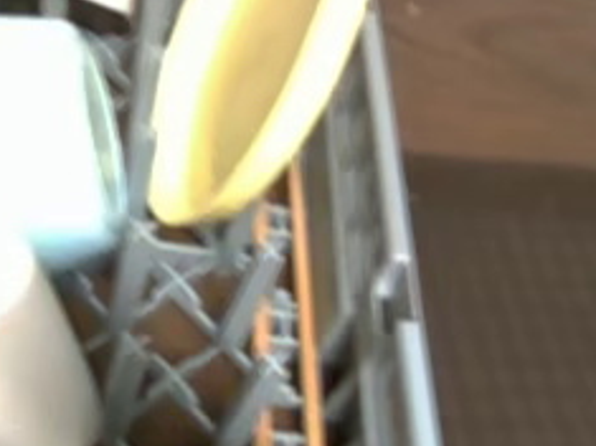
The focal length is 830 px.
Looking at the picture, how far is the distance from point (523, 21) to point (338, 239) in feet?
1.127

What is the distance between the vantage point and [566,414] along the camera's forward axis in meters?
0.451

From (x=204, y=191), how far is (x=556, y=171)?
27.0 centimetres

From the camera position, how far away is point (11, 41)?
31.8 cm

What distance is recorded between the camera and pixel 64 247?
326 mm

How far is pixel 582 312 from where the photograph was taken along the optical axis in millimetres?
499

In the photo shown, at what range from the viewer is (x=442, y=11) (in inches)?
25.71

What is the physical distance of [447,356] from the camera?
451mm

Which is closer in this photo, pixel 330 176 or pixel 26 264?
pixel 26 264

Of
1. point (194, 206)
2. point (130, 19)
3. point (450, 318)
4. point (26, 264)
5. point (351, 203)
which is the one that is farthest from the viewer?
point (130, 19)

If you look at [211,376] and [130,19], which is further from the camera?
[130,19]

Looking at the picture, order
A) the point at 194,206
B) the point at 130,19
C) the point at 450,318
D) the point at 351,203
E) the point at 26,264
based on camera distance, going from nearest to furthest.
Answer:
the point at 26,264 → the point at 194,206 → the point at 351,203 → the point at 450,318 → the point at 130,19

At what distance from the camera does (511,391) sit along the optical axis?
44.9 cm

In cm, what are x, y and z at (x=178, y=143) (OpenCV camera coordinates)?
(-5.9, -3.8, 40.0)

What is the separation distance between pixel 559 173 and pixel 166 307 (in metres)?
0.279

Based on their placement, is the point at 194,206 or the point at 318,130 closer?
the point at 194,206

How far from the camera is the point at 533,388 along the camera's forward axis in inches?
17.91

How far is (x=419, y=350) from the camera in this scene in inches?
12.88

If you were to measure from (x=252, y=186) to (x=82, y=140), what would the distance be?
69mm

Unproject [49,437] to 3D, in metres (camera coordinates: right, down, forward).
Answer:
(-0.092, 0.079, 0.289)

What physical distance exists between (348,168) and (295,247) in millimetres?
49

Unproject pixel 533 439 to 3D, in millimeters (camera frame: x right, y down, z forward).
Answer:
(119, 112, 435)

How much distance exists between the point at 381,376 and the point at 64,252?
14.3 centimetres
